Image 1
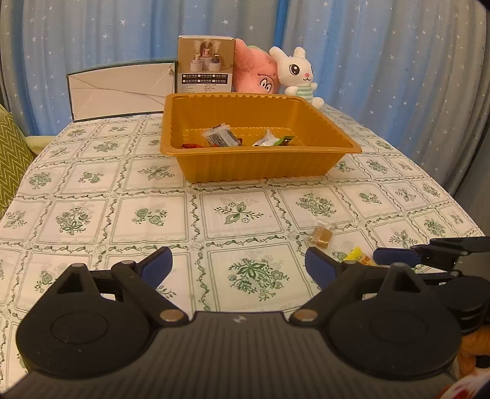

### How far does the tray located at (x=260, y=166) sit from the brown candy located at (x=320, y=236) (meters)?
Approx. 0.118 metres

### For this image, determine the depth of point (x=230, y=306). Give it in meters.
Approx. 0.171 metres

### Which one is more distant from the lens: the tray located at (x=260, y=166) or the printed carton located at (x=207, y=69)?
The printed carton

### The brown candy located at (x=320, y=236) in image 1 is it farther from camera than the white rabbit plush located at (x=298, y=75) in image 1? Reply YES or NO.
NO

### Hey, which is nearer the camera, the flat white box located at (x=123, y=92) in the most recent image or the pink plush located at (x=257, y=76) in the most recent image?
The flat white box

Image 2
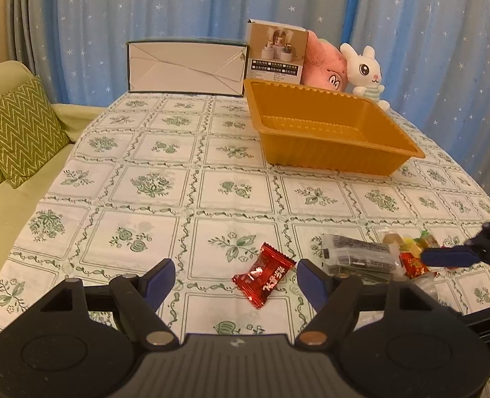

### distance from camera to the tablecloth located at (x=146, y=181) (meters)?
Approx. 0.299 metres

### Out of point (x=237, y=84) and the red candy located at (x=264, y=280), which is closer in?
The red candy located at (x=264, y=280)

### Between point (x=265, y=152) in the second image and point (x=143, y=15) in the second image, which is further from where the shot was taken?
Point (x=143, y=15) in the second image

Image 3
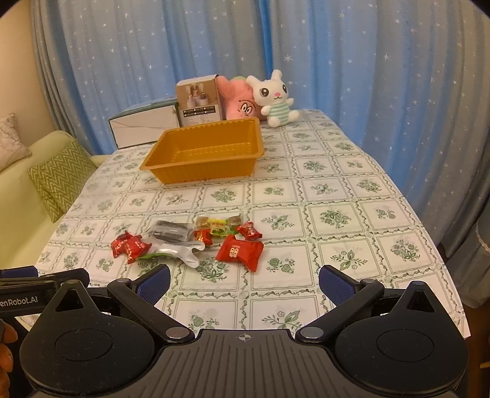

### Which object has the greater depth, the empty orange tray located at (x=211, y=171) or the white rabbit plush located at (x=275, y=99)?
The white rabbit plush

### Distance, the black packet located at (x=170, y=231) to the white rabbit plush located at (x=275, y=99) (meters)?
Approx. 0.522 metres

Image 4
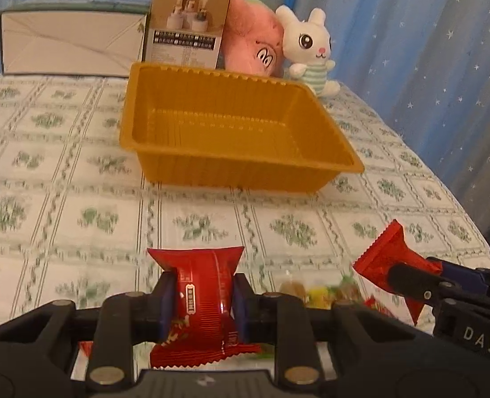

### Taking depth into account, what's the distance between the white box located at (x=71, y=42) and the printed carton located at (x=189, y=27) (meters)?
Approx. 0.210 metres

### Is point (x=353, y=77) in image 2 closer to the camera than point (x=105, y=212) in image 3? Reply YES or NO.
NO

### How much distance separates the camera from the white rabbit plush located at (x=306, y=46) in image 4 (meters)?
Approx. 0.570 metres

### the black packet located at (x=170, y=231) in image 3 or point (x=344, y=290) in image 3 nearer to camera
Point (x=344, y=290) in image 3

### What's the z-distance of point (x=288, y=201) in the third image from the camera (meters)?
Approx. 0.422 metres

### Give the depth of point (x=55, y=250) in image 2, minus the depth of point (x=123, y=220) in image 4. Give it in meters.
-0.108 metres

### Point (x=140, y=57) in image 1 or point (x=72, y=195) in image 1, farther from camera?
Point (x=140, y=57) in image 1

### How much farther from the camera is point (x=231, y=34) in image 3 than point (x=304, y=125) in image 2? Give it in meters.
0.250 metres

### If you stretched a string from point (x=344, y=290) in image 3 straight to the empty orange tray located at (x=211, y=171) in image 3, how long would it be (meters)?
Approx. 0.423 metres

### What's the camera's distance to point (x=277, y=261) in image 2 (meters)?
Approx. 0.220 metres

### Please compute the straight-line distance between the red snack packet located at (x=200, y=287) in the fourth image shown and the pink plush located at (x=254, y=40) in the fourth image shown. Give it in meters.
Approx. 0.560 metres

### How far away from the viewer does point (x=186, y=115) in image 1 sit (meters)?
Approx. 0.395 metres

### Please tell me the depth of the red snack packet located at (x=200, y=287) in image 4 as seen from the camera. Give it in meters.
Approx. 0.136 metres

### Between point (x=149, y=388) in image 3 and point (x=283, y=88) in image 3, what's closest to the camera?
Point (x=149, y=388) in image 3

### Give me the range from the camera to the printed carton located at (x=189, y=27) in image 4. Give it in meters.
Approx. 0.526 metres

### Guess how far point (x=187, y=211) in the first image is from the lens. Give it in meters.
Approx. 0.254 metres

